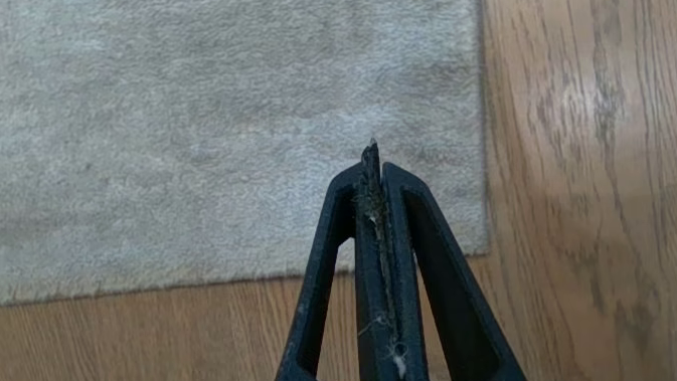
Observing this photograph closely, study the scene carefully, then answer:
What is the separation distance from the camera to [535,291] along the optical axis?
0.569m

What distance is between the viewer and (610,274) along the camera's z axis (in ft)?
1.860

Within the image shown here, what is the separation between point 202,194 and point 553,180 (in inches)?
11.94

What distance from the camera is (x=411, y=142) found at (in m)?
0.548

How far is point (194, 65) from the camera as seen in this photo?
55.1 centimetres

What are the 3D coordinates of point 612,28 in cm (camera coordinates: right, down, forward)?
(22.9, -13.6, 55.5)

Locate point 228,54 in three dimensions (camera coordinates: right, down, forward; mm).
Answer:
(-95, -115, 550)

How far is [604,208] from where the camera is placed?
0.564m

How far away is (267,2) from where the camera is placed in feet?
1.799

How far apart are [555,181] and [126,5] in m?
0.397

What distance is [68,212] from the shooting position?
0.558 meters

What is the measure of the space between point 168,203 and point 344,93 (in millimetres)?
178

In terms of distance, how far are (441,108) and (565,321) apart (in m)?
0.218

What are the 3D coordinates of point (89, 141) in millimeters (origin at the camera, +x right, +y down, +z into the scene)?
(-218, -42, 554)

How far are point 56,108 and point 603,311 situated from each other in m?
0.508

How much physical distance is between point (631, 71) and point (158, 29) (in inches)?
15.85

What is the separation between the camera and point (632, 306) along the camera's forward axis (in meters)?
0.568

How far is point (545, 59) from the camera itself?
1.830 ft
